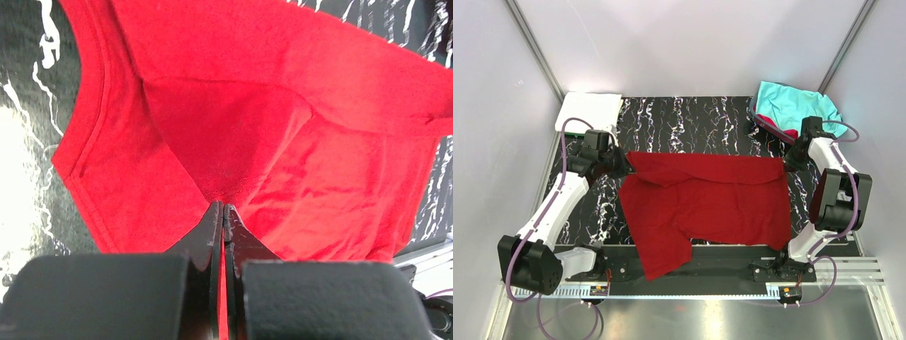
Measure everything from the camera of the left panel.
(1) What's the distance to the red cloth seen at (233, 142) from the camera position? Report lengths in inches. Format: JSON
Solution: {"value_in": 11.3}
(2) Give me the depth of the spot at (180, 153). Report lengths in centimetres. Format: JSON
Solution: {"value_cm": 27.8}
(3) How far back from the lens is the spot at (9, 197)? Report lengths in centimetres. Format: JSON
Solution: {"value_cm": 23.2}
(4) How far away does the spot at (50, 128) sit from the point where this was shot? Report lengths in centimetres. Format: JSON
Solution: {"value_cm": 23.4}
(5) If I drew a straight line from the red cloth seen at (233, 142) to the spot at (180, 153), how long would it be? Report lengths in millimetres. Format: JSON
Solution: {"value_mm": 56}
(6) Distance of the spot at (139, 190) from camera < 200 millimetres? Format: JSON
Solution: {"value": false}
